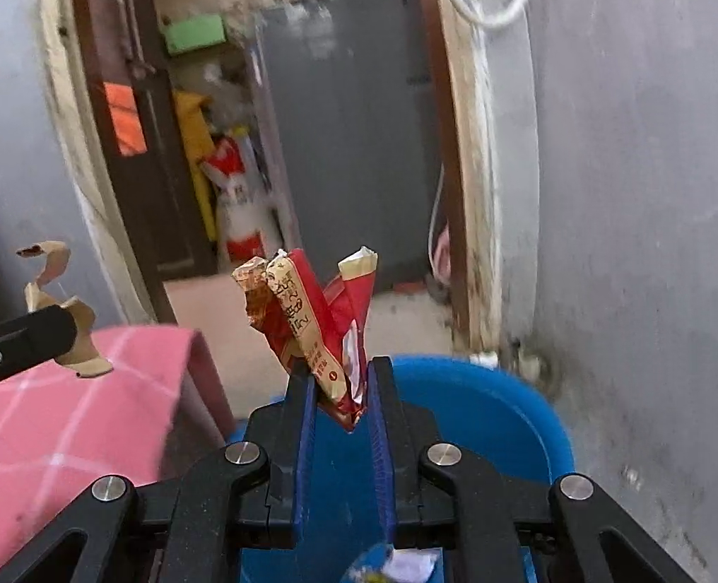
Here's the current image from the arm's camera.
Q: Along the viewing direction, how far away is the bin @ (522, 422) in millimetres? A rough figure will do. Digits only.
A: 295
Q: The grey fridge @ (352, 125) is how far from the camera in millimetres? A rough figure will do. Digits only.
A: 990
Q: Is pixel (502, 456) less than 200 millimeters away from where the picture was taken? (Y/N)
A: N
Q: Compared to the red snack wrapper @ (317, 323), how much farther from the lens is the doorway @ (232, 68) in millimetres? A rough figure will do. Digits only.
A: 1226
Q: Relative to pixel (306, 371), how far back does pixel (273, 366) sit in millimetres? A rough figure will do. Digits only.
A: 929
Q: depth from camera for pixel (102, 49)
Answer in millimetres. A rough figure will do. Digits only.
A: 1088
